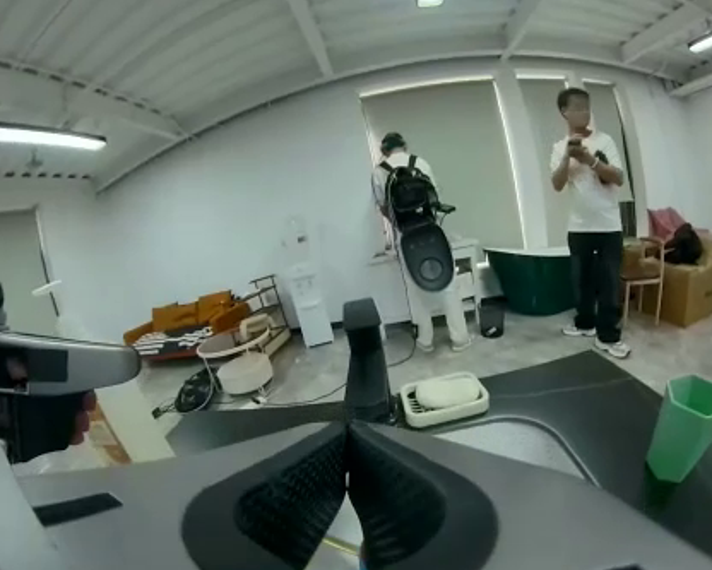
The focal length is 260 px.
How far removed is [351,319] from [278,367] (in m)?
2.437

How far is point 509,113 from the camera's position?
255.6 centimetres

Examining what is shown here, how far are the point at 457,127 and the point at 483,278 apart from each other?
5.948ft

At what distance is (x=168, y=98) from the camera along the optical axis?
7.171 ft

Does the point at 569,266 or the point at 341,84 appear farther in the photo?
the point at 341,84

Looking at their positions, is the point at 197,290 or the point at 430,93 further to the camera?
the point at 197,290

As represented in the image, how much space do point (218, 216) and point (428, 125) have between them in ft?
9.364

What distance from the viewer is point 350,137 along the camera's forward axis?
9.187 ft

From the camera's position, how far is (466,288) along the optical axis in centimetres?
242.1

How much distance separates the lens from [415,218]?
1.835 metres

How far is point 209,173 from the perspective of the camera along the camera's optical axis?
300.9 cm

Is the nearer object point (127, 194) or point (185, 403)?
point (185, 403)

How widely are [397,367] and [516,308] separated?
60.45 inches

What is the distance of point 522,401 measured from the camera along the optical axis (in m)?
0.359

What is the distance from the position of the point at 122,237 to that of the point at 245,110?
9.335 feet

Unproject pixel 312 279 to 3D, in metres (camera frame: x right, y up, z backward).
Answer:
(-0.460, 0.055, -2.716)

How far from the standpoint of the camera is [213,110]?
2.664 meters

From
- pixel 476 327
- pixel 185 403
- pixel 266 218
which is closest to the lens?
pixel 185 403

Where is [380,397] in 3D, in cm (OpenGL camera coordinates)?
(2.8, -12.5, -27.2)

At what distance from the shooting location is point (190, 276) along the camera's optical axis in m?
3.304

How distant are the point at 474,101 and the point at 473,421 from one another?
3.578 metres

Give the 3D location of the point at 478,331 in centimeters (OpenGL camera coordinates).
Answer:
(118.9, -44.3, -236.7)

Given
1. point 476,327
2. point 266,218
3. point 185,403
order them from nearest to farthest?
point 185,403 → point 476,327 → point 266,218
